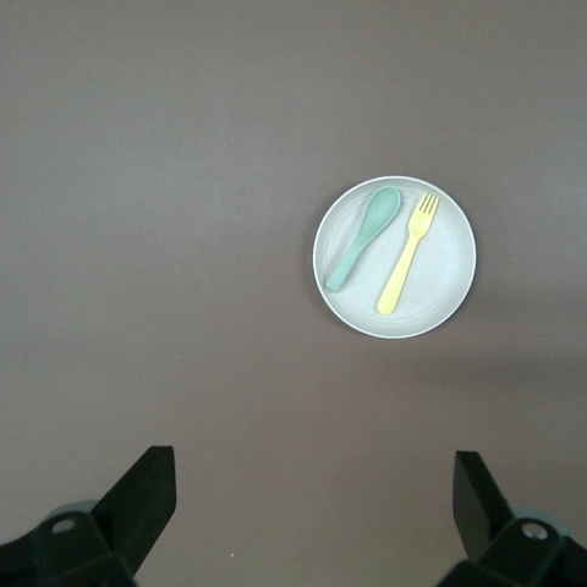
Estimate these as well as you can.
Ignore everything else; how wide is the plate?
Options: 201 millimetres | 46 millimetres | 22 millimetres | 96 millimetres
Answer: 201 millimetres
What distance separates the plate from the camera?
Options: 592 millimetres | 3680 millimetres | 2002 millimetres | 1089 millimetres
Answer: 592 millimetres
